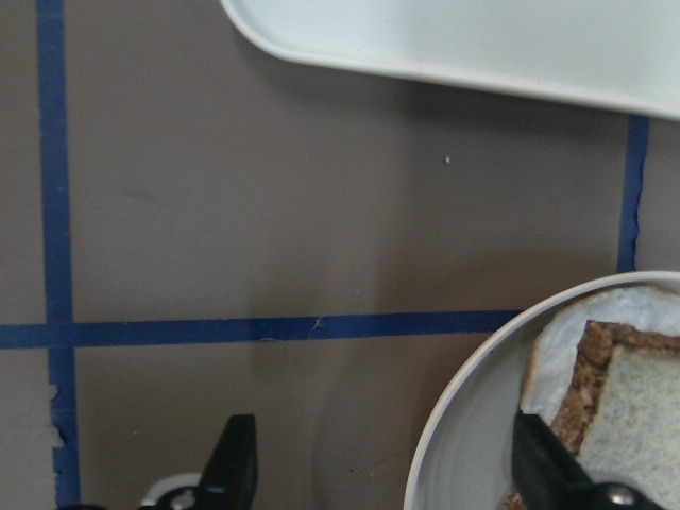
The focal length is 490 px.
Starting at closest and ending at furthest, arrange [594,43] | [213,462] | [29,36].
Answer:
[213,462] → [29,36] → [594,43]

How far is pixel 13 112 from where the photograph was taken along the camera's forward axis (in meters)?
0.18

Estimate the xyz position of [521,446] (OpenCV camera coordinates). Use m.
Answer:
(0.051, 0.055, 0.142)

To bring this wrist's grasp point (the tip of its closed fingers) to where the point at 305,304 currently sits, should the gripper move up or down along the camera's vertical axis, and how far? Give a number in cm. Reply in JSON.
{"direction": "up", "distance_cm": 3.8}

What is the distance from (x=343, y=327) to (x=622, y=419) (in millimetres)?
107

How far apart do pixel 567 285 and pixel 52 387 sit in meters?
0.22

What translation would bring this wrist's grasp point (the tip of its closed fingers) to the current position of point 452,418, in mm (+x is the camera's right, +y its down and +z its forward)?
(34, 10, 47)

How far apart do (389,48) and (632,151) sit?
11.6cm

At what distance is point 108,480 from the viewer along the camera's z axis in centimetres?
20.2

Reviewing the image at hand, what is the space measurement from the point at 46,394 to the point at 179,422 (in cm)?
5.3

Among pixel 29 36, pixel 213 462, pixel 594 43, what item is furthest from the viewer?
pixel 594 43

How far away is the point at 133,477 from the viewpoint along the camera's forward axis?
0.20 m

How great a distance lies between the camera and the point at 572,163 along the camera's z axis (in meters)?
0.21

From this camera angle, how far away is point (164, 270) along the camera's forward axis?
0.20m

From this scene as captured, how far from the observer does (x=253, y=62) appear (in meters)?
0.19

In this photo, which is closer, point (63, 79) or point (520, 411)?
point (63, 79)

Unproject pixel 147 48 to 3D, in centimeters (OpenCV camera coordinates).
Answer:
(-7.3, -7.8, 18.5)

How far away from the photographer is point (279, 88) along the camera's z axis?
0.632 feet

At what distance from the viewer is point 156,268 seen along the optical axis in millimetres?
195

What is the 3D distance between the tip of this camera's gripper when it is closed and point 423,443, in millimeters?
35

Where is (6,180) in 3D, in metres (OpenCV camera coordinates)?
(-0.126, -0.029, 0.184)

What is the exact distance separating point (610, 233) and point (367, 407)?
0.13 m

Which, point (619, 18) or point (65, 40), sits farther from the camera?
point (619, 18)

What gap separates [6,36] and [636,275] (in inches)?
9.96

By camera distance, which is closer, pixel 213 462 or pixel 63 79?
pixel 213 462

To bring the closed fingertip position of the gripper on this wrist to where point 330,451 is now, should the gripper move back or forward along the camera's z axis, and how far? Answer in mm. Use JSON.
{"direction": "forward", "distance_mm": 53}

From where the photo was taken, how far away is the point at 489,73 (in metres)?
0.20
